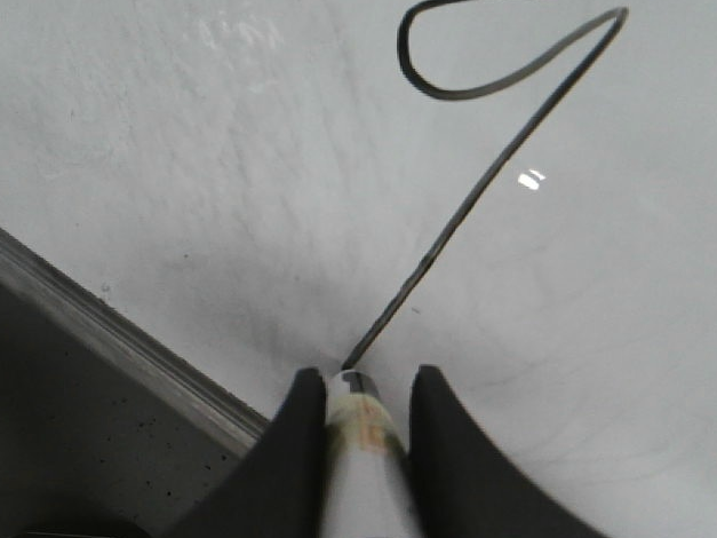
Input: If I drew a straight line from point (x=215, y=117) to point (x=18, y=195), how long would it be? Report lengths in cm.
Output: 9.7 centimeters.
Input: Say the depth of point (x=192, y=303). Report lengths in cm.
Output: 20.7 centimeters.
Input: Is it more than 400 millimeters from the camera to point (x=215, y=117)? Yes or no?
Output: No.
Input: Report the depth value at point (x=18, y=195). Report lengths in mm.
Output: 224 millimeters.
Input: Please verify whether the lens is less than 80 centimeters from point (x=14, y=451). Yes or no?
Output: No.
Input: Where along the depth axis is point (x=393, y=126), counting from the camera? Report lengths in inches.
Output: 6.6 inches.
